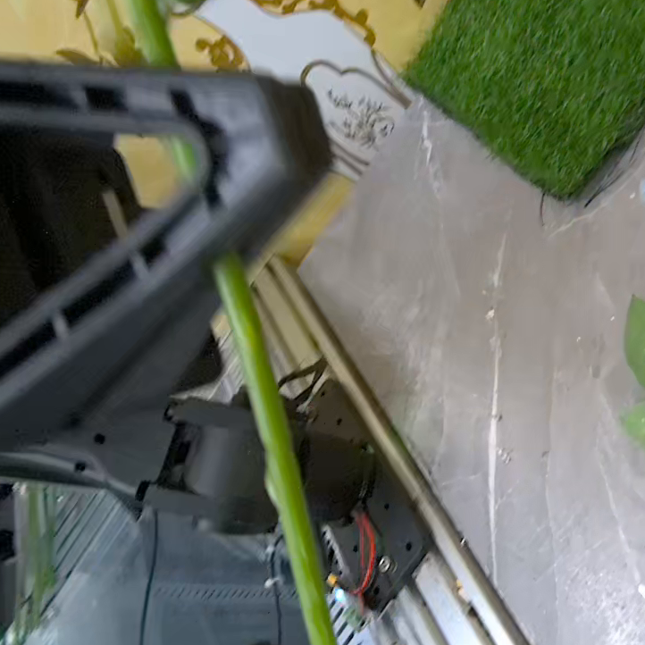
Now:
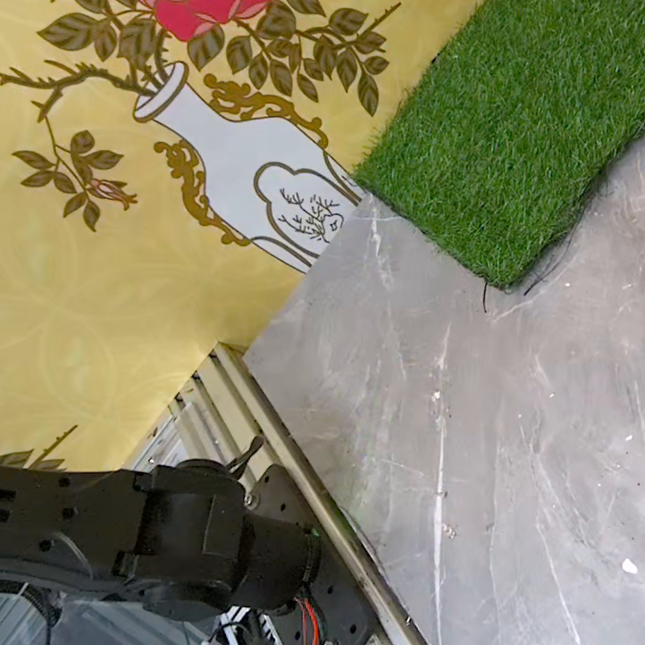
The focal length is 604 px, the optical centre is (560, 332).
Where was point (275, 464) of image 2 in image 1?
[331, 379]
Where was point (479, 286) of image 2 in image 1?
[535, 196]
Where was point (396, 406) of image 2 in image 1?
[449, 324]
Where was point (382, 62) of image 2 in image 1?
out of view
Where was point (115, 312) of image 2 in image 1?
hidden
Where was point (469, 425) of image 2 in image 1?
[524, 347]
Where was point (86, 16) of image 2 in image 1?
out of view
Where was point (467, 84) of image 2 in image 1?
out of view
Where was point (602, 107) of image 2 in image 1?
out of view
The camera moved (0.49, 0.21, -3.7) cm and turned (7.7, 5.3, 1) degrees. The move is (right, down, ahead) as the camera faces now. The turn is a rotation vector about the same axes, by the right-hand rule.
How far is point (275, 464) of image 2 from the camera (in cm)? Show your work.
In image 1: (331, 379)
Lens distortion: small, but non-square pixels can throw off triangulation
Depth by eye ≈ 54.6 cm
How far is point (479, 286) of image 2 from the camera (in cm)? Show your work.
In image 1: (535, 196)
Lens distortion: small, but non-square pixels can throw off triangulation
Depth by eye ≈ 53.8 cm
